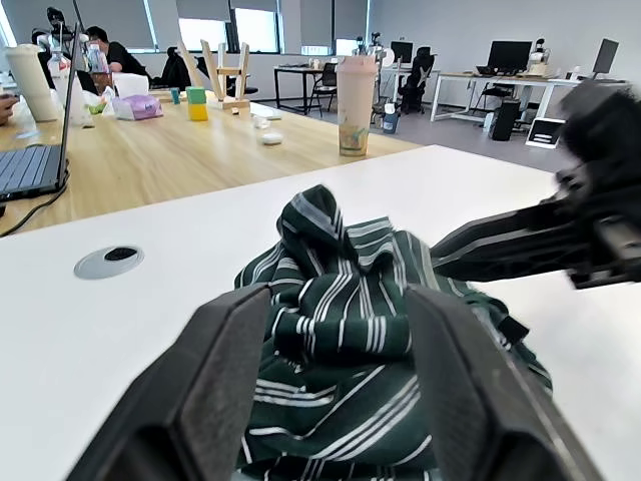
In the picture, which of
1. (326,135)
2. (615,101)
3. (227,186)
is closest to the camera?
(615,101)

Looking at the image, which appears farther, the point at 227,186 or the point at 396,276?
the point at 227,186

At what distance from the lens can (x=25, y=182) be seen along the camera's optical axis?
0.447m

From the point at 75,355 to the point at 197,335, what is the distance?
0.673 ft

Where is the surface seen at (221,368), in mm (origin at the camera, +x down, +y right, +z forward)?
(23, -23, 65)

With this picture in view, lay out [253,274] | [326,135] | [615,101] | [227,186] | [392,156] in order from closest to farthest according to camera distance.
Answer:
[615,101], [253,274], [227,186], [392,156], [326,135]

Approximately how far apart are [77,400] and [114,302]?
89 mm

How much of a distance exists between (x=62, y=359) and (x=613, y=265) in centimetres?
34.3

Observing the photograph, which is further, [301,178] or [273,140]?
[273,140]

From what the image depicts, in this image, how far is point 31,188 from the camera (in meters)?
0.430

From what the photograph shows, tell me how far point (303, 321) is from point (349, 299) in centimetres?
5.1

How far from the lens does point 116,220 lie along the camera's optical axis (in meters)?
0.360

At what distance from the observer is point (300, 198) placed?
223 millimetres

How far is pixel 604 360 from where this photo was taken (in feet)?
0.696

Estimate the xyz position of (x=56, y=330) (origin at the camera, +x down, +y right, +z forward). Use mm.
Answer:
(51, -200, 223)

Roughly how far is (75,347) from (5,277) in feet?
0.459

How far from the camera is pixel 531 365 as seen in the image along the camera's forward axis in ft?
0.644

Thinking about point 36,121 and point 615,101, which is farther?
point 36,121

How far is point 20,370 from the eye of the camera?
0.639ft

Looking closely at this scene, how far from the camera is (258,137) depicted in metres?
0.738

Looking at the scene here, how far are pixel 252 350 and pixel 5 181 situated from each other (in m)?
0.608

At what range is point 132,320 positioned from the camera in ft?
0.765

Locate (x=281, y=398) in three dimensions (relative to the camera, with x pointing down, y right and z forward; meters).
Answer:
(0.073, -0.024, 0.160)
